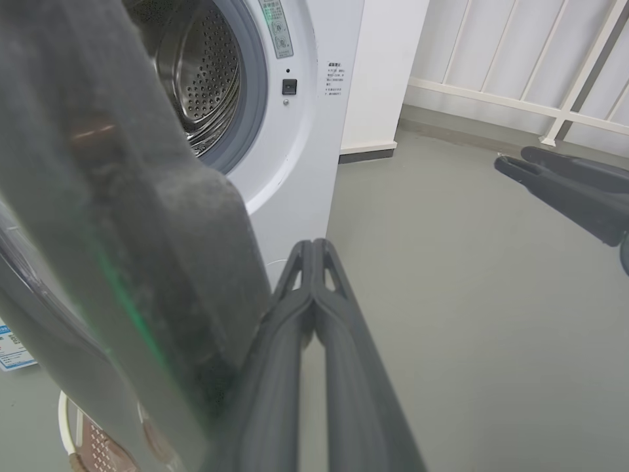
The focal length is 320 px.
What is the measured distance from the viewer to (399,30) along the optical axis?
1067 millimetres

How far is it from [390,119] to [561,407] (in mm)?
1076

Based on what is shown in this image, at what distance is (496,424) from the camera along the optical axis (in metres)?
0.596

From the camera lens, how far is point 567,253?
100.2 cm

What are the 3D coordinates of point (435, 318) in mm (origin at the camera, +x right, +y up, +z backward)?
(291, -199, -766)

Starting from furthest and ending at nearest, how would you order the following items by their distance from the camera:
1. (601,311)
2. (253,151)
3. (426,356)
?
(601,311) → (426,356) → (253,151)

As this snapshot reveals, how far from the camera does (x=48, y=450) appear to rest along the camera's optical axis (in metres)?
0.493

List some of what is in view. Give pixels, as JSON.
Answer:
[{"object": "white railing", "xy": [566, 98]}]

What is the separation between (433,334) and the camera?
0.731 m

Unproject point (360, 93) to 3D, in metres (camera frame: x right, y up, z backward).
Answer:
(0.168, 0.524, -1.159)

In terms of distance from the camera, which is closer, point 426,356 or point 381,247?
point 426,356

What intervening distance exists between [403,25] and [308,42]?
0.839 meters

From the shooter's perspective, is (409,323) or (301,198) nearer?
(301,198)

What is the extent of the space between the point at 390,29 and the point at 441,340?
100.1 centimetres

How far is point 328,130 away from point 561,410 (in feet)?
2.380

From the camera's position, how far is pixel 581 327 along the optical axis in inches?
30.87

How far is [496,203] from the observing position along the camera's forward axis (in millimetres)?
1186

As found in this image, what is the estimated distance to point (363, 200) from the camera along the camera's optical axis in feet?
3.650
